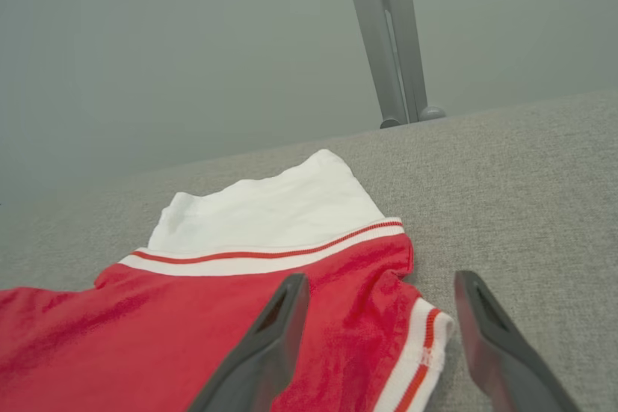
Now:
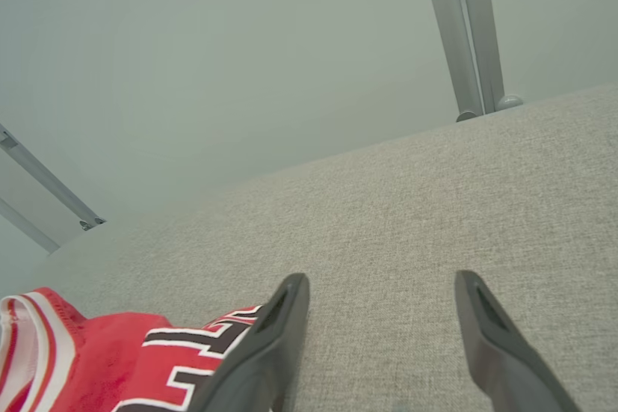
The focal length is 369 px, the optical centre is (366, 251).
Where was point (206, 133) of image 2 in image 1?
[114, 118]
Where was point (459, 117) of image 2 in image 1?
[382, 124]
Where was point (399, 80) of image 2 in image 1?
[322, 82]
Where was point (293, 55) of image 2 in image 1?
[209, 44]
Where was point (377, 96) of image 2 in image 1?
[300, 96]
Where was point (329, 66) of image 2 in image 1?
[248, 59]
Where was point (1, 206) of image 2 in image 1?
out of view
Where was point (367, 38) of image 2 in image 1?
[288, 35]
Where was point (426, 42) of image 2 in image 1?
[349, 47]
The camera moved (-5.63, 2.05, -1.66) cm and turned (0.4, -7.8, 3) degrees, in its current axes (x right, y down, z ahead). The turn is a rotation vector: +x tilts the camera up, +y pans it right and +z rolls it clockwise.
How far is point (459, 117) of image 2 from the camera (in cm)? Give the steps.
Match in image 1: (382, 124)
Lens distortion: small
Without the rotation = (382, 124) rotated by (-0.4, 7.8, -3) degrees = (426, 123)
Shift in x = 426 - 459 = -33 px
Pixels from centre = 426 - 366 = 60 px
Depth = (focal length * move right - pixels from centre * move ahead) / shift = (369 * (-5.63) - 60 * (-1.66)) / (-33) = (-2077.47 - (-99.6)) / (-33) = -1977.87 / (-33) = 59.9 cm
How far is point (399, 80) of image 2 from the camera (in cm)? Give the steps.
Match in image 1: (322, 82)
Lens distortion: small
Without the rotation = (322, 82) rotated by (-0.4, 7.8, -3) degrees = (364, 88)
Shift in x = 364 - 399 = -35 px
Pixels from centre = 364 - 366 = -2 px
Depth = (focal length * move right - pixels from centre * move ahead) / shift = (369 * (-5.63) - (-2) * (-1.66)) / (-35) = (-2077.47 - 3.32) / (-35) = -2080.79 / (-35) = 59.5 cm
